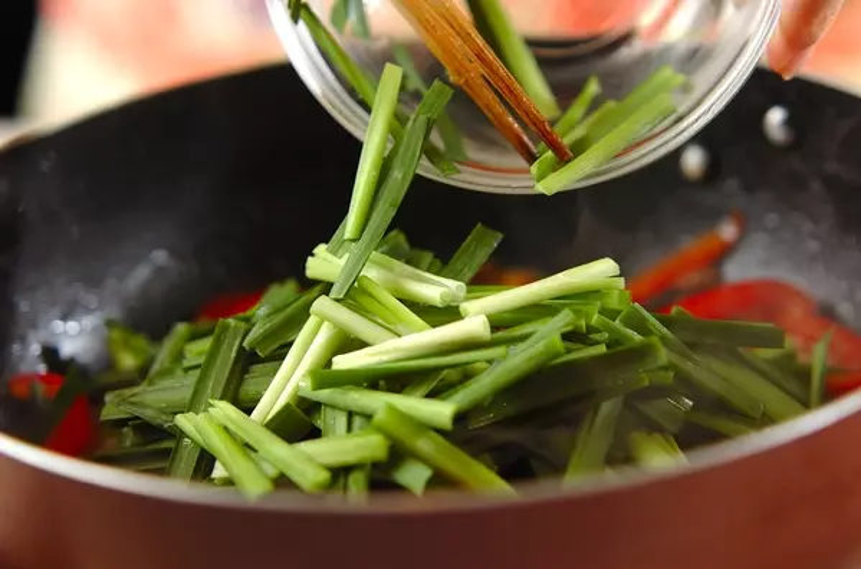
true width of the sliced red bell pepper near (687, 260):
0.009 meters.
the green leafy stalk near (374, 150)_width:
0.005 meters.
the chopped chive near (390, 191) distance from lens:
0.378 meters.
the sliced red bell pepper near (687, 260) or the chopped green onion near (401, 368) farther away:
The sliced red bell pepper.
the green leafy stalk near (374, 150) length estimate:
0.044 meters.
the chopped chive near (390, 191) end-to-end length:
0.057 meters.
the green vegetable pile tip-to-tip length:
0.158 meters.
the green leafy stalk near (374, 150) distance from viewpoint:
0.383 meters.
